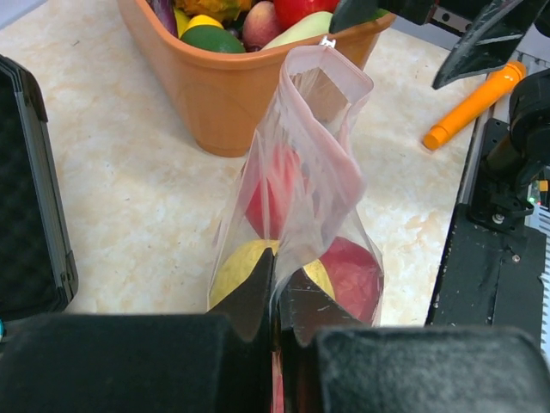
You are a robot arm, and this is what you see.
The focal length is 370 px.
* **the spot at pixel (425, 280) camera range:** 422 mm
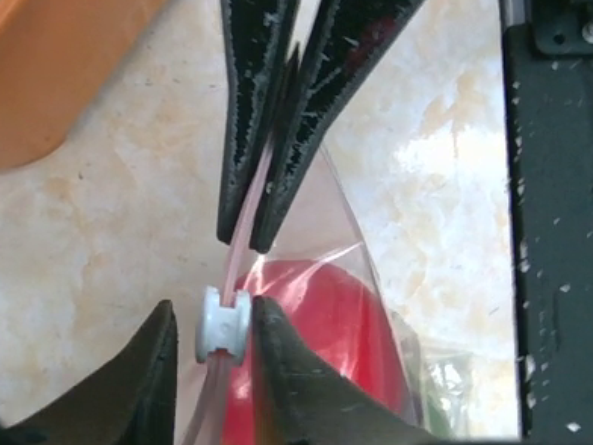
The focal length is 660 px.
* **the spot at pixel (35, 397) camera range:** 375 mm
